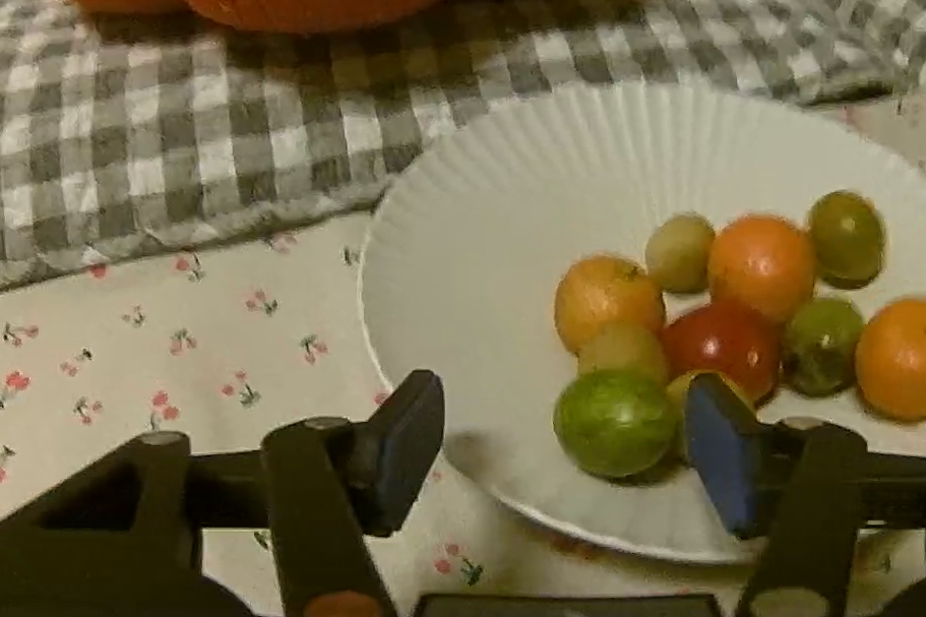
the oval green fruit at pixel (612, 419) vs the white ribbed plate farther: The white ribbed plate.
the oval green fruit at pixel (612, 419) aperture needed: 2.9 cm.
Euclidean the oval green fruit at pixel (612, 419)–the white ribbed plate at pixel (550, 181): 13.0 cm.
